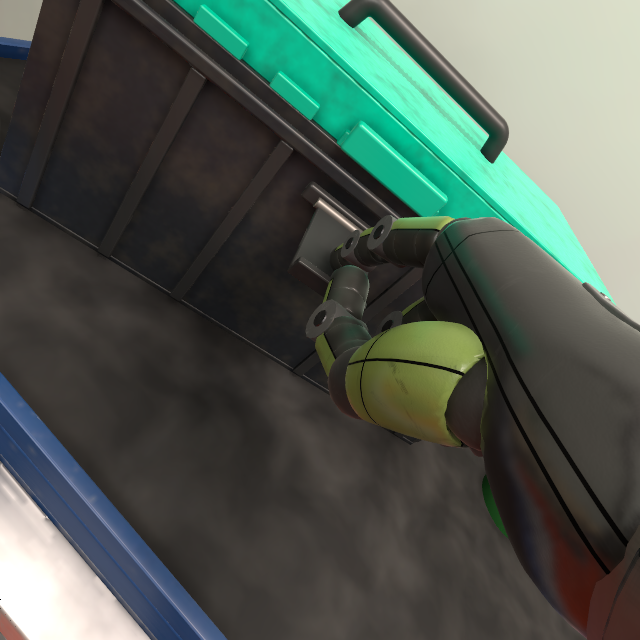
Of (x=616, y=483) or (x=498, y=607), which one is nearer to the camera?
(x=616, y=483)

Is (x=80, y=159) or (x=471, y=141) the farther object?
(x=471, y=141)

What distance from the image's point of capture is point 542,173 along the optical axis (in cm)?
47.5

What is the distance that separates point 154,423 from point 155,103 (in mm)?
163

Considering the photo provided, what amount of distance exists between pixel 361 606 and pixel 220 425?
0.131 meters

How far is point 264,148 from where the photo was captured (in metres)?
0.228

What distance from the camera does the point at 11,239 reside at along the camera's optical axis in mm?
253

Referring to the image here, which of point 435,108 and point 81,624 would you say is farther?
point 435,108

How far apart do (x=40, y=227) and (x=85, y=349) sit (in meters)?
0.085

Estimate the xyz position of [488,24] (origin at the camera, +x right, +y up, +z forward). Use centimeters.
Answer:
(16.7, 29.3, 45.0)

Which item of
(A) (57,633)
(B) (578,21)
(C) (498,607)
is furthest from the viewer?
(B) (578,21)

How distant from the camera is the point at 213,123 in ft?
0.732

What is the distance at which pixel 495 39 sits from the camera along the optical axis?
0.451 metres

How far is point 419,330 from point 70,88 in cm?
21.4

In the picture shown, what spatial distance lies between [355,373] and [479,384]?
0.122ft

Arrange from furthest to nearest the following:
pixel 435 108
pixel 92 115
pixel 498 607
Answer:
pixel 498 607, pixel 435 108, pixel 92 115

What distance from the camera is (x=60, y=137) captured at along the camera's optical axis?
0.781ft

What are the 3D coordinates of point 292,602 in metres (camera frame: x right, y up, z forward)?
(-0.014, -0.147, 0.236)

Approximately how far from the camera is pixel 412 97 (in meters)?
0.250

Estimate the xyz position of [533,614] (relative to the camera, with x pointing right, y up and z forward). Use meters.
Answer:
(0.164, -0.226, 0.349)

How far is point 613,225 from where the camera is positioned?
0.464m

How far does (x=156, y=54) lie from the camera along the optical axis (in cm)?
20.6

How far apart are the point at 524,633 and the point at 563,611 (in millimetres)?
336
